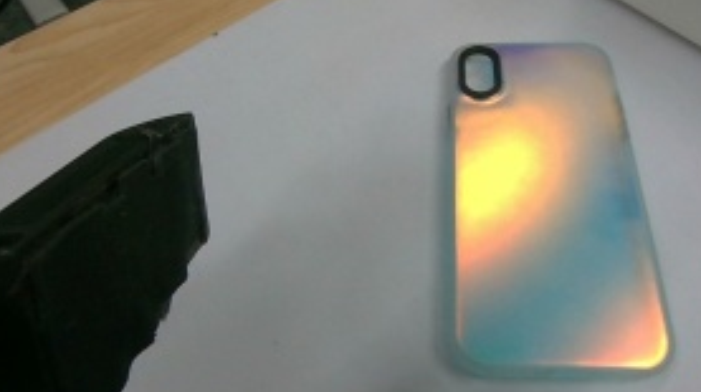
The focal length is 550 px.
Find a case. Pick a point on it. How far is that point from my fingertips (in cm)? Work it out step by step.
Where the fingertips would meet: at (469, 153), depth ≈ 11.4 cm
Case: at (545, 206), depth ≈ 21.7 cm
Ahead = object depth − fingertip depth = 21.7 − 11.4 = 10.3 cm
Right of the fingertips ≈ 3.9 cm
Down from the fingertips ≈ 2.8 cm
Straight-line distance = √(ahead² + right² + down²) = √(10.3² + 3.9² + 2.8²) = 11.4 cm
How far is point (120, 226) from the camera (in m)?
0.067
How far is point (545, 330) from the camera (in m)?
0.190
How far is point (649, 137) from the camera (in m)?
0.239
